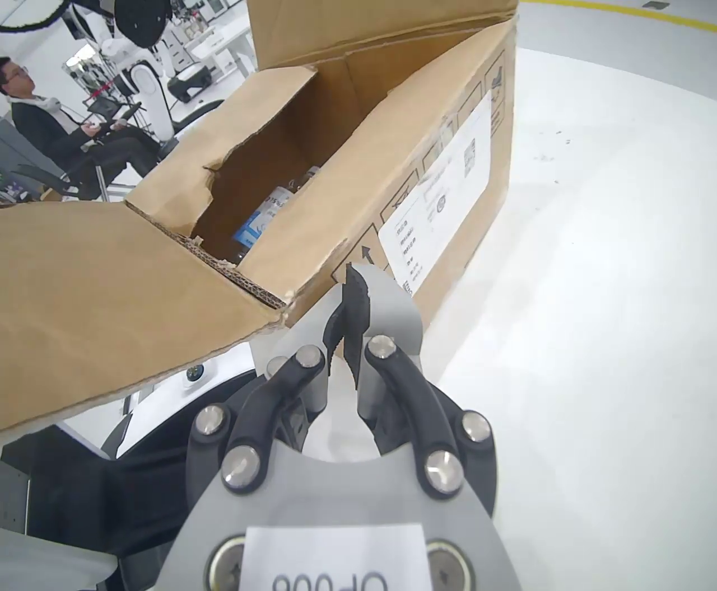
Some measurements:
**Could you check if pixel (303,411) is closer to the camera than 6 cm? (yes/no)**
no

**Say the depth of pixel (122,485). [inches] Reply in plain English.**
From the lens, pixel (122,485) is about 19.3 in away.

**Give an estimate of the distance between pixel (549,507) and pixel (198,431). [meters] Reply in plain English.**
Going straight from pixel (549,507) to pixel (198,431) covers 0.222 m.

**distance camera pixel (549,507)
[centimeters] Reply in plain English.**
From the viewpoint of this photo, pixel (549,507) is 16.1 cm away.

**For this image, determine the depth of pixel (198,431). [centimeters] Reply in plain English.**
Relative to the camera, pixel (198,431) sits at a depth of 6.6 cm.

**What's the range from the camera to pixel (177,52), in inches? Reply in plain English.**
Pixel (177,52) appears at a camera distance of 147.5 in.

